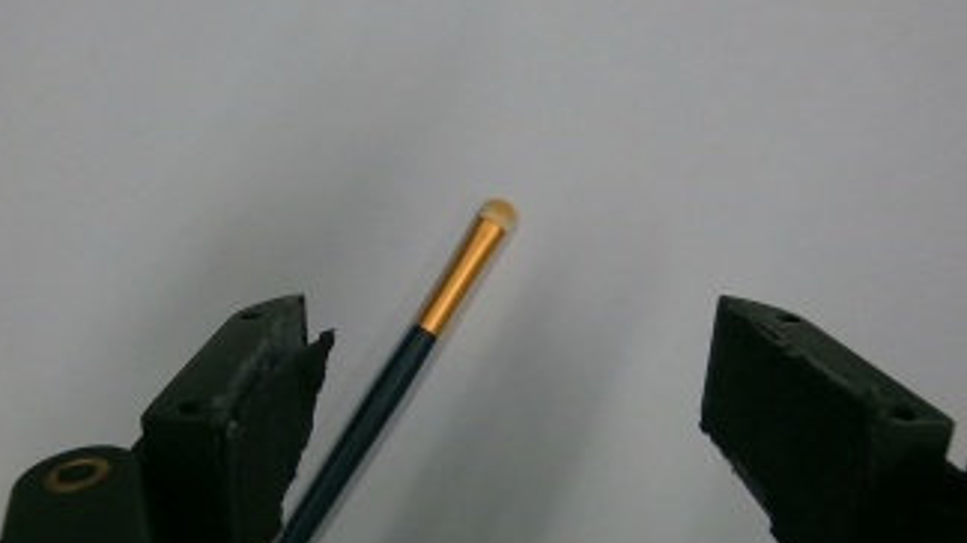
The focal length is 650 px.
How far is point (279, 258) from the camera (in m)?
0.18
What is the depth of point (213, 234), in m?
0.19
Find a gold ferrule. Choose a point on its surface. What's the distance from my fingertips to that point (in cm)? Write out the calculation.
Where the fingertips would meet: at (509, 341), depth ≈ 11.4 cm
Gold ferrule: at (493, 219), depth ≈ 18.4 cm
Forward = object depth - fingertip depth = 18.4 - 11.4 = 7.0 cm
Right of the fingertips ≈ 0.2 cm
Down from the fingertips ≈ -3.0 cm
Distance = √(forward² + right² + down²) = √(7.0² + 0.2² + (-3.0)²) = 7.6 cm
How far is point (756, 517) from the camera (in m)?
0.16
